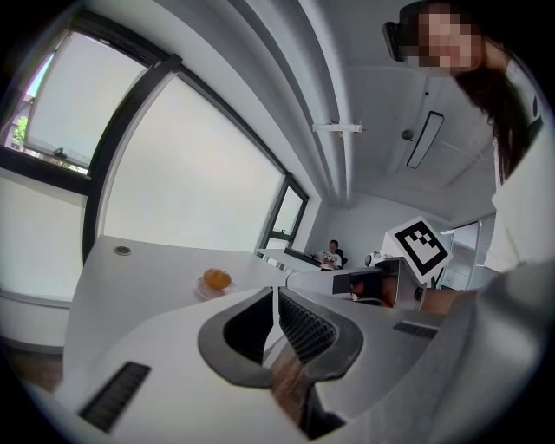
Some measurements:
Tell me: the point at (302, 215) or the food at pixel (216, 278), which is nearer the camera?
food at pixel (216, 278)
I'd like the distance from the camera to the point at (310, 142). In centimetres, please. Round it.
127
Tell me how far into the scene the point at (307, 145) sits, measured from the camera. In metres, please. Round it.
1.33
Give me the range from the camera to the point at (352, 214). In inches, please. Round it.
112
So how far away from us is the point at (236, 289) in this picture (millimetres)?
412
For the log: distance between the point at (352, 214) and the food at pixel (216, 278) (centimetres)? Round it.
318
